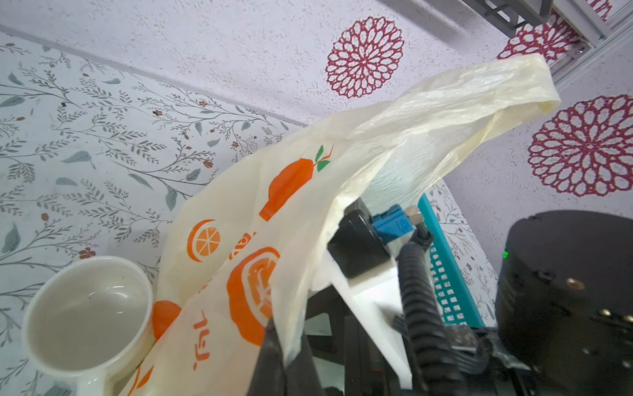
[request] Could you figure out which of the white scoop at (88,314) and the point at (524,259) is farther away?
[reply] the white scoop at (88,314)
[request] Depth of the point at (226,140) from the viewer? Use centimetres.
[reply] 44.0 cm
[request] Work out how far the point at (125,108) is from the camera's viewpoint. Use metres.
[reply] 0.365 m
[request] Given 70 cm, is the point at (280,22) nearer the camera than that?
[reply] yes
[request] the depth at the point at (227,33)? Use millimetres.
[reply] 434 mm
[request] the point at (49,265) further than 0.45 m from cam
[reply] no
